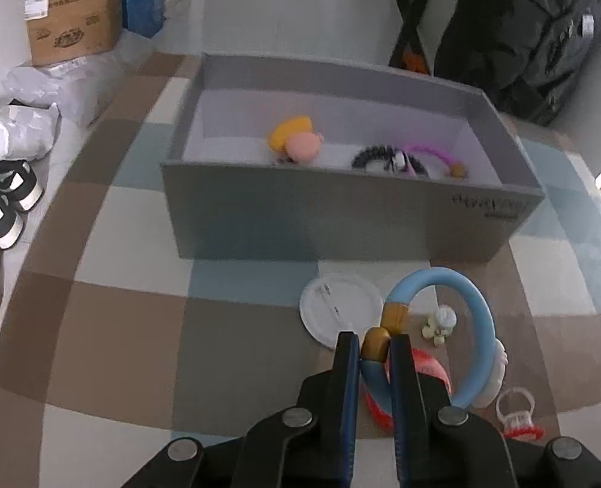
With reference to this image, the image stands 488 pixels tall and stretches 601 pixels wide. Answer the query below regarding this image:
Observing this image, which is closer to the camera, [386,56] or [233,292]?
[233,292]

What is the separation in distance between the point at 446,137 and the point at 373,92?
0.214ft

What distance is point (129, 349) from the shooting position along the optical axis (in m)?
0.149

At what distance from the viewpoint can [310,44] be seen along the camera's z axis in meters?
1.223

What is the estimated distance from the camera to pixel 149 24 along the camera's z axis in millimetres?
1071

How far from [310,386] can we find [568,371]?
0.167 m

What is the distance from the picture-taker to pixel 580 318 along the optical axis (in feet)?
0.608

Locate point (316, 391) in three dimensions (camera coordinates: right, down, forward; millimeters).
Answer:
(3, 40, 94)

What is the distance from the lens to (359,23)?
56.17 inches

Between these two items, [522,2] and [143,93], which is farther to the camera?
[522,2]

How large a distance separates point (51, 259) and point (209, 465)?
0.156 m

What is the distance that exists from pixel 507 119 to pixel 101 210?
0.357m

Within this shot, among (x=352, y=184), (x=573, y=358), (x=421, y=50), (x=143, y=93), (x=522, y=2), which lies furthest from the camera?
(x=421, y=50)

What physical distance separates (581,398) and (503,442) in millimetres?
156

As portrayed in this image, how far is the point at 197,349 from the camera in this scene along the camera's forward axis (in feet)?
0.508

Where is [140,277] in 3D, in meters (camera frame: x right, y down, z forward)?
(-0.080, 0.016, 0.170)

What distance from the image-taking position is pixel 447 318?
0.548ft

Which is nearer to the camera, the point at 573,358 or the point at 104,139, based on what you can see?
the point at 573,358

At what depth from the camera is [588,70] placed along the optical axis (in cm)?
37.5

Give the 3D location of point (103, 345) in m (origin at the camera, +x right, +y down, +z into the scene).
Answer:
(-0.092, 0.044, 0.148)

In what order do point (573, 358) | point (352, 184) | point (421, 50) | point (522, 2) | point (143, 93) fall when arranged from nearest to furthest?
point (352, 184) → point (573, 358) → point (143, 93) → point (522, 2) → point (421, 50)

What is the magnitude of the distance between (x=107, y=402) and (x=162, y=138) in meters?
0.164

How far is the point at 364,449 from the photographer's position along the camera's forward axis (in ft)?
0.447
